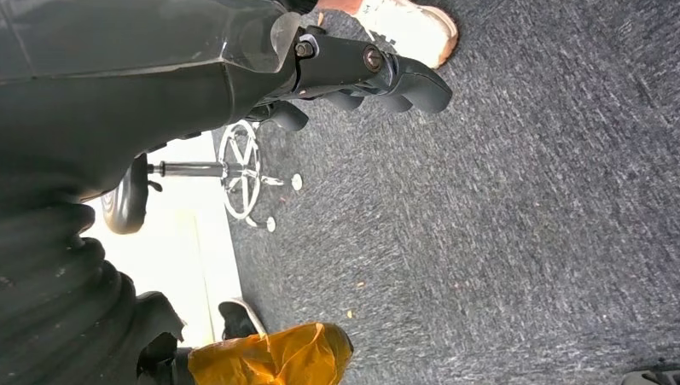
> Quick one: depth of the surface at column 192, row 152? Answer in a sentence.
The z-distance from the camera to the surface at column 192, row 152 is 145.9 cm.
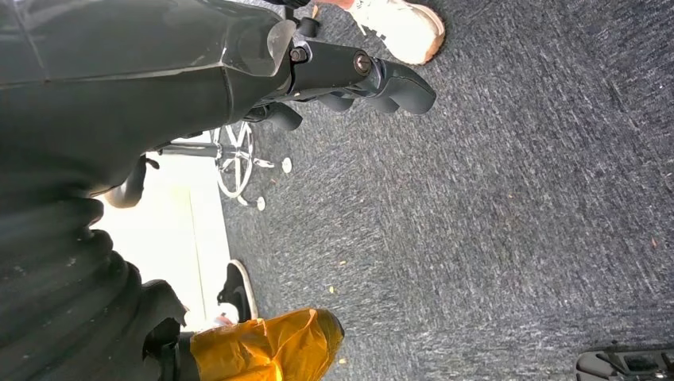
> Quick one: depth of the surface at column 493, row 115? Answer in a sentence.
The z-distance from the camera to the surface at column 493, row 115 is 57.0 cm.
